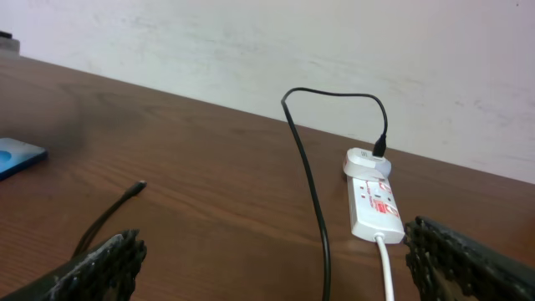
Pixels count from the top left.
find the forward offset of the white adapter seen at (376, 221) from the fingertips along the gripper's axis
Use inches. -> 8.0 in
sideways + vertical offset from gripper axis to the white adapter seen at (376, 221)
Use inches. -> 5.5 in to the right, 6.0 in down
